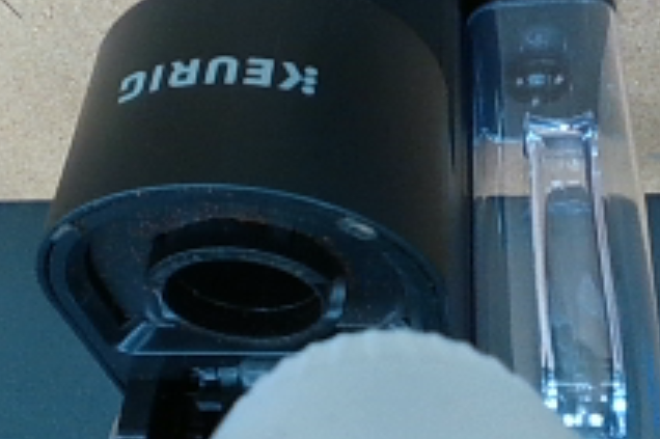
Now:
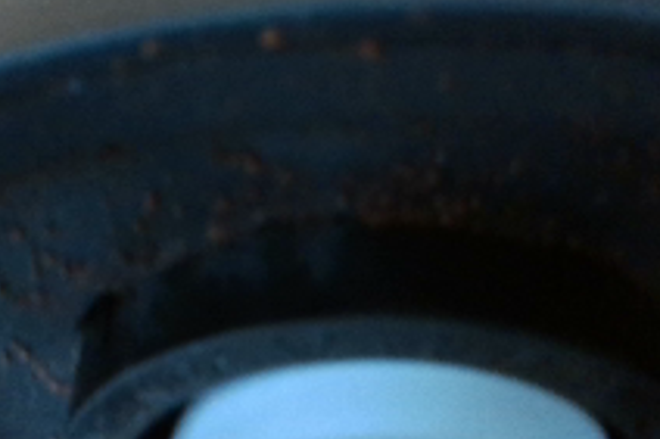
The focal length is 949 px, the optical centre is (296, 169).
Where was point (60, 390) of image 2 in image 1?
[141, 261]
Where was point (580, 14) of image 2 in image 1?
[272, 192]
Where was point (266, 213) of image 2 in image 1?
[211, 215]
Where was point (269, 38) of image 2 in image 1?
[210, 190]
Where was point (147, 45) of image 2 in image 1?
[185, 189]
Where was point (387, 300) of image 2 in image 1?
[242, 242]
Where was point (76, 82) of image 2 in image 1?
[169, 193]
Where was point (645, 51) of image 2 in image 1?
[286, 199]
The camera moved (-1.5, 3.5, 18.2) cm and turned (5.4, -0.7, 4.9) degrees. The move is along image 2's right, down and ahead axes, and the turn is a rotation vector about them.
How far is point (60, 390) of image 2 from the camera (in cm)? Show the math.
In image 1: (141, 261)
Lens distortion: small
Without the rotation = (141, 261) rotated by (-5.4, 0.7, -4.9) degrees = (163, 365)
Shift in x = 163 - 60 = 103 px
Pixels from centre = 163 - 296 = -133 px
Depth = (focal length * move right - pixels from centre * move ahead) / shift = (949 * (-1.5) - (-133) * 18.2) / 103 = (-1423.5 - (-2420.6)) / 103 = 997.1 / 103 = 9.7 cm
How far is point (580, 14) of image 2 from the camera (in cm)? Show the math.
In image 1: (272, 192)
Lens distortion: small
Without the rotation = (272, 192) rotated by (-5.4, 0.7, -4.9) degrees = (289, 283)
Shift in x = 289 - 580 = -291 px
Pixels from centre = 289 - 296 = -7 px
Depth = (focal length * move right - pixels from centre * move ahead) / shift = (949 * (-1.5) - (-7) * 18.2) / (-291) = (-1423.5 - (-127.4)) / (-291) = -1296.1 / (-291) = 4.5 cm
